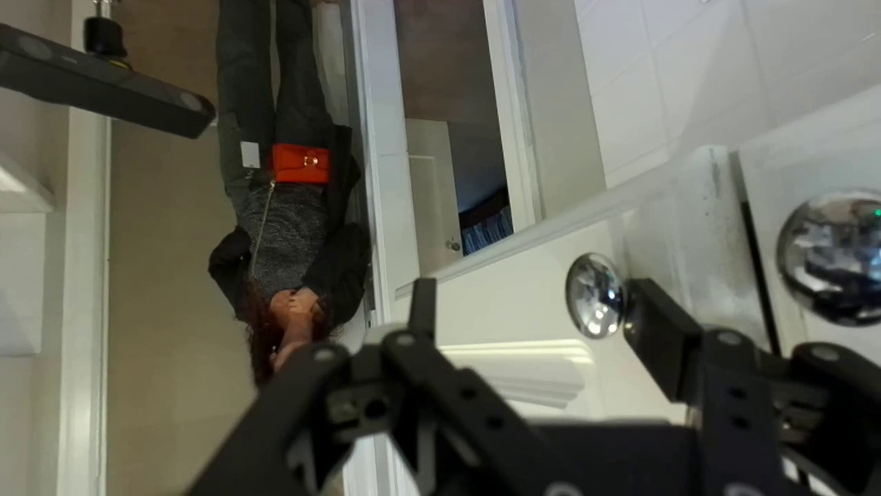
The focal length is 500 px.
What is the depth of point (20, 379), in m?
1.562
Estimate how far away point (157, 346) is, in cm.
263.7
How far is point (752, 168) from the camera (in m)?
0.165
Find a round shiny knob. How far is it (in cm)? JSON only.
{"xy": [830, 235], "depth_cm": 12.6}
